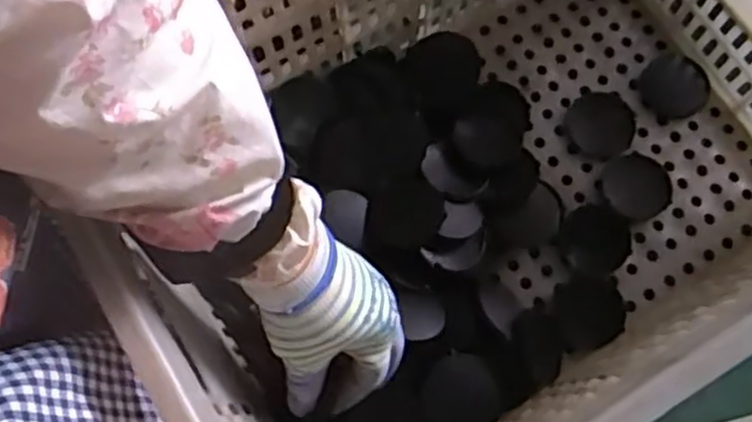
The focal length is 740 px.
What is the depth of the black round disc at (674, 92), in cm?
71.0
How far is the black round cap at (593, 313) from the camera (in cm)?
64.9
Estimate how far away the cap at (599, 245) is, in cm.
66.5
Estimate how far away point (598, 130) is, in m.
0.675
